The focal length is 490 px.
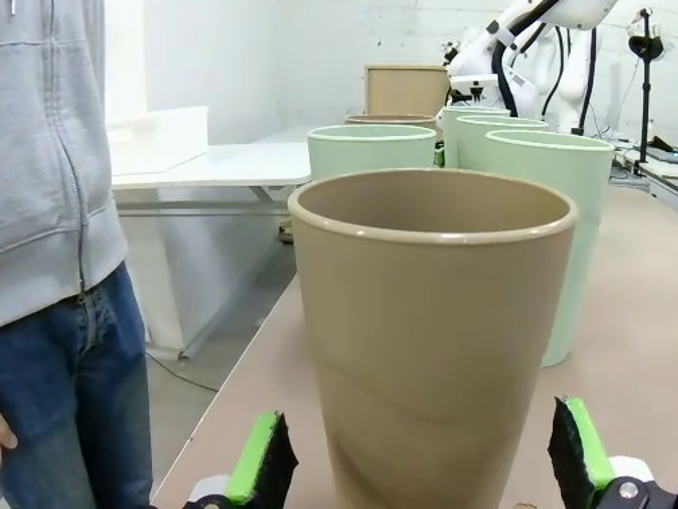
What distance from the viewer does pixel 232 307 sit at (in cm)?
256.5

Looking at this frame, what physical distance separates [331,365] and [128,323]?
554 mm

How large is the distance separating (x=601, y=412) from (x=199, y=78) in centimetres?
229.0

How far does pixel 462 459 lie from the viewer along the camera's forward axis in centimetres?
13.5

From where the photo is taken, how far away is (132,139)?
1.179 m

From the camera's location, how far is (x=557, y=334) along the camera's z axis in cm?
31.5

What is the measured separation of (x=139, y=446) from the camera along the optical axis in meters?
0.670

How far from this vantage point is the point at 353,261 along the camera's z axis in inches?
4.51

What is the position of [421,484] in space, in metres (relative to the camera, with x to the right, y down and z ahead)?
(0.025, 0.071, 0.138)

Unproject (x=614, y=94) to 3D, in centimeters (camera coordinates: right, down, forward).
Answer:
(173.6, -104.0, 266.0)

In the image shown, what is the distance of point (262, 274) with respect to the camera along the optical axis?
2.994 metres

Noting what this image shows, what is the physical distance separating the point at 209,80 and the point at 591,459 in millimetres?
2485

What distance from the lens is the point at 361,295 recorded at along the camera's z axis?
0.117 m

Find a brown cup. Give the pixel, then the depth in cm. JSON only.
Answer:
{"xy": [431, 358], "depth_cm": 11.8}

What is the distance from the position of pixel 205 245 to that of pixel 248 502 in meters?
2.313

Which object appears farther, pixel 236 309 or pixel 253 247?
pixel 253 247

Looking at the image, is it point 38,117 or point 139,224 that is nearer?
point 38,117

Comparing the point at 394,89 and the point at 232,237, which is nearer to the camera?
the point at 394,89
